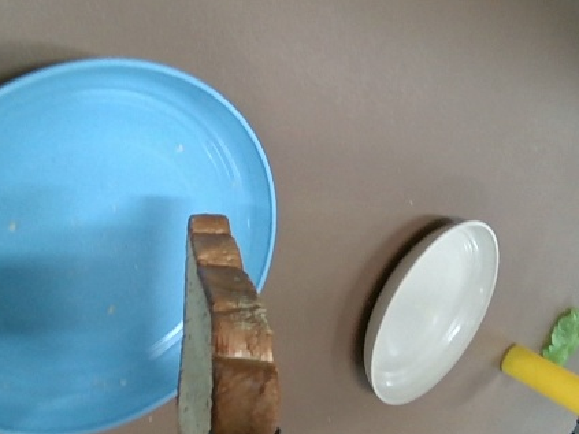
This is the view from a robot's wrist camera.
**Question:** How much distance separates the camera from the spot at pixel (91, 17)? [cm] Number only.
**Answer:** 24.1

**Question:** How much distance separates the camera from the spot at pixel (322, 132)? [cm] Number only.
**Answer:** 36.3

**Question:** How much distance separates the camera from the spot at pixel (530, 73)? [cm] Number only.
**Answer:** 52.3

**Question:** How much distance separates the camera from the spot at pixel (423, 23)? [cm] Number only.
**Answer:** 39.4

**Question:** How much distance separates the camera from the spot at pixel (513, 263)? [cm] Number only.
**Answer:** 66.6

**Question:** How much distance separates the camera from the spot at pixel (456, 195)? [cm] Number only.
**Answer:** 51.2

